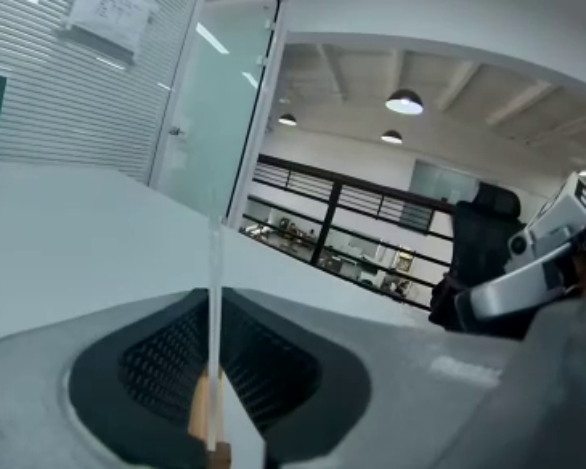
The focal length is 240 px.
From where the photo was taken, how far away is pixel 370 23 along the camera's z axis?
1524 millimetres

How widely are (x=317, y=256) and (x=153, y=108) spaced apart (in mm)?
1627

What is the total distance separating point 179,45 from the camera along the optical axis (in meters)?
0.814

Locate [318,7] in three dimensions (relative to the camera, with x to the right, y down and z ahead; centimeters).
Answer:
(37.2, -191.0, 157.8)

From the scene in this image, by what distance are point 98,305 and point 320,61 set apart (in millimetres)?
5328

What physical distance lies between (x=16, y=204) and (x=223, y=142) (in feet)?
5.098

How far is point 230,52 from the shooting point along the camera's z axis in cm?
130.2

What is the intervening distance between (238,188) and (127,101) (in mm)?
1359

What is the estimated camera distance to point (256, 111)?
1855mm

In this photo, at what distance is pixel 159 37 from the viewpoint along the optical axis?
0.703m

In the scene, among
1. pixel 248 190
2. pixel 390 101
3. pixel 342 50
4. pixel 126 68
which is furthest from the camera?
pixel 342 50

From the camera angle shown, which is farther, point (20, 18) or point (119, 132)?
point (119, 132)

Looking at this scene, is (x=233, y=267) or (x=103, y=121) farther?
(x=103, y=121)

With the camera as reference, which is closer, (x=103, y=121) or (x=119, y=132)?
(x=103, y=121)

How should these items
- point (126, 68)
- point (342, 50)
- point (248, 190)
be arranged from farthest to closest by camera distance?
point (342, 50) > point (248, 190) > point (126, 68)

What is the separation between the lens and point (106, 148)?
72.9cm

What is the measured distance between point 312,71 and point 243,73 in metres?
3.658

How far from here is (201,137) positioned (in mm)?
1399

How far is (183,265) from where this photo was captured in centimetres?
36.9

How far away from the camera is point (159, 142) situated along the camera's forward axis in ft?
3.169

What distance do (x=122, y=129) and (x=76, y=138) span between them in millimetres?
213

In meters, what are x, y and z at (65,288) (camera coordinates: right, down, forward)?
(-0.250, 0.081, 0.204)

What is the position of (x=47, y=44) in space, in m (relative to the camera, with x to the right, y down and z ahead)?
(-0.733, -0.561, 0.332)
